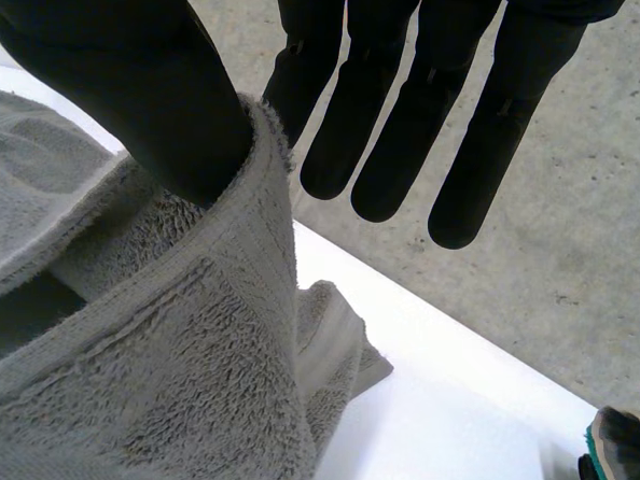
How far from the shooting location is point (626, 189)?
51.5 cm

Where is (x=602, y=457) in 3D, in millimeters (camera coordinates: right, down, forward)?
(192, 148, 287)

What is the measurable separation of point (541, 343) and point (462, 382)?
199 millimetres

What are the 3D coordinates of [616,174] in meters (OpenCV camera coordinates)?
(0.367, -0.081, 0.517)

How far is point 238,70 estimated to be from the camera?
2.300 feet

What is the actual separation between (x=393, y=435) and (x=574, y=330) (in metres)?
0.368

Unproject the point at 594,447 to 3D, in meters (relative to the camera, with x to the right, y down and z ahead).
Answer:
(0.194, 0.147, 0.299)

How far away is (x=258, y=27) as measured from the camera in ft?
2.212

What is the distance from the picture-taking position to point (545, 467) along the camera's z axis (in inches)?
14.86

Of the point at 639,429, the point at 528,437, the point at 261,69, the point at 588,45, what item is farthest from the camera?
the point at 261,69

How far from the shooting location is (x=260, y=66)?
2.245 feet

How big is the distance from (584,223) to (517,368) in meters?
0.209

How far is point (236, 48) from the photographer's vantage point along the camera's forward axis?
69.6 cm

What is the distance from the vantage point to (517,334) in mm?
595

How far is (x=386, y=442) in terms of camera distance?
0.319 metres

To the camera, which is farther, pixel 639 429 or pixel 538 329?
pixel 538 329

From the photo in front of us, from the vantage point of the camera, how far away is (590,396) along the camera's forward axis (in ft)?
1.863

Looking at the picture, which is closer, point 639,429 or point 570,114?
point 639,429

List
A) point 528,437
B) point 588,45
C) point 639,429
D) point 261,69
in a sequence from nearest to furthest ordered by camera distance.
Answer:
point 639,429 → point 528,437 → point 588,45 → point 261,69

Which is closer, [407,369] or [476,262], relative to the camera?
[407,369]

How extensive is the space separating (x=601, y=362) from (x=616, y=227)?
0.180 meters

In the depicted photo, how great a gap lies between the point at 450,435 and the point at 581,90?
441 millimetres

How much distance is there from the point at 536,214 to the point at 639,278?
14.3 centimetres
